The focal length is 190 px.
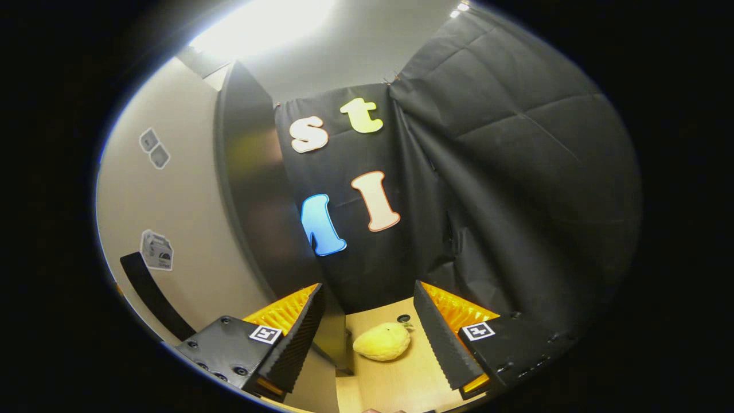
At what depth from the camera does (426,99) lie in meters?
0.671

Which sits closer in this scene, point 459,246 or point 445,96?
point 445,96

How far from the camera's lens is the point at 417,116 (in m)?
0.799

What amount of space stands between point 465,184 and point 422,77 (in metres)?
0.613

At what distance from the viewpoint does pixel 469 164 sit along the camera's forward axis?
60.8cm

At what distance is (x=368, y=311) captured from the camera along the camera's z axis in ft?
2.489

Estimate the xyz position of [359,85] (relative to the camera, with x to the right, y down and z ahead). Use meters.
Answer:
(-0.056, -0.930, 0.933)

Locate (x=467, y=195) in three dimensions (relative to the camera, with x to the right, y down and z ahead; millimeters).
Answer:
(407, -73, 674)

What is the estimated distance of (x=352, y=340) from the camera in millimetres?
554

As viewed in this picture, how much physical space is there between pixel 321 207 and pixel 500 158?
0.706 meters

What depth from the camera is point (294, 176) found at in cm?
77.5

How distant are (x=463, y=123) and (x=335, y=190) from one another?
628mm

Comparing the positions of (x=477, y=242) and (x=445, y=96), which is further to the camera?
(x=477, y=242)

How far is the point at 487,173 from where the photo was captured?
1.769ft

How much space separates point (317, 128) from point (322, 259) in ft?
2.365

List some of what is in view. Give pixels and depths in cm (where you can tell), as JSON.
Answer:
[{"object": "yellow plush toy", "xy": [382, 348], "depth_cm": 39.6}, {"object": "wooden floor", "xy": [395, 378]}]

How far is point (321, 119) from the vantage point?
83.8cm

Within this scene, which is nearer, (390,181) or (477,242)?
(477,242)
